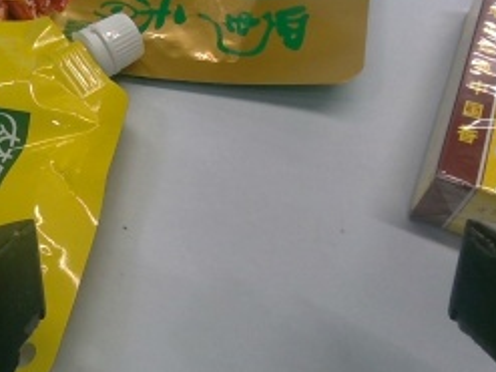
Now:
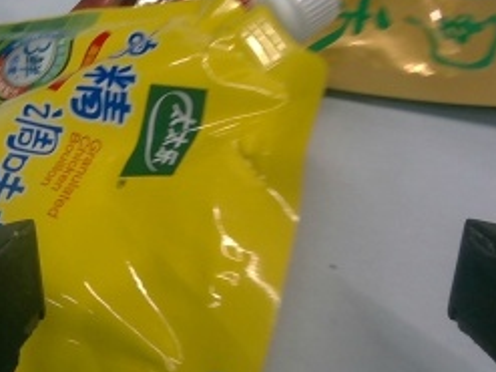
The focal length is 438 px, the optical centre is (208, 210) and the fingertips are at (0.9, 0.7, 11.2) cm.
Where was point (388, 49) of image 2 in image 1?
[183, 40]
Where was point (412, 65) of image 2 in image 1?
[201, 53]
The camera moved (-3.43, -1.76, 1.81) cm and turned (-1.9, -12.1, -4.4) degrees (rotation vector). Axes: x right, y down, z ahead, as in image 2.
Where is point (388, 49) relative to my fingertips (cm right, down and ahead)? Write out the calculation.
In image 1: (183, 40)
Lens distortion: small
With the camera's turn undone = (183, 40) rotated by (1.9, 12.1, 4.4) degrees = (290, 23)
Parallax in x = 290 − 388 = -98 px
Pixels from centre = 290 − 208 = 82 px
Depth = (focal length × move right − pixels from centre × move ahead) ÷ parallax = (438 × (-3.43) − 82 × 1.81) ÷ (-98) = (-1502.34 − 148.42) ÷ (-98) = -1650.76 ÷ (-98) = 16.8 cm
Right of the camera = (x − centre x) × depth ÷ focal length = (388 − 208) × 16.8 ÷ 438 = 6.9 cm
Down from the camera = (y − centre y) × depth ÷ focal length = (49 − 210) × 16.8 ÷ 438 = -6.2 cm
Offset = (right, down, depth) − fingertips = (6.9, -6.2, 16.8) − (0.9, 0.7, 11.2) = (6.0, -6.9, 5.6) cm
Would the fingertips close on that exact spot? no
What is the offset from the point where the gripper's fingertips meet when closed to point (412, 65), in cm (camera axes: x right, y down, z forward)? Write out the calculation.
In image 1: (201, 53)
Lens distortion: small
With the camera's turn undone = (201, 53) rotated by (1.9, 12.1, 4.4) degrees = (308, 36)
Parallax in x = 308 − 412 = -104 px
Pixels from centre = 308 − 208 = 100 px
Depth = (focal length × move right − pixels from centre × move ahead) ÷ parallax = (438 × (-3.43) − 100 × 1.81) ÷ (-104) = (-1502.34 − 181) ÷ (-104) = -1683.34 ÷ (-104) = 16.2 cm
Right of the camera = (x − centre x) × depth ÷ focal length = (412 − 208) × 16.2 ÷ 438 = 7.5 cm
Down from the camera = (y − centre y) × depth ÷ focal length = (65 − 210) × 16.2 ÷ 438 = -5.4 cm
Offset = (right, down, depth) − fingertips = (7.5, -5.4, 16.2) − (0.9, 0.7, 11.2) = (6.6, -6.1, 5.0) cm
Would the fingertips close on that exact spot? no
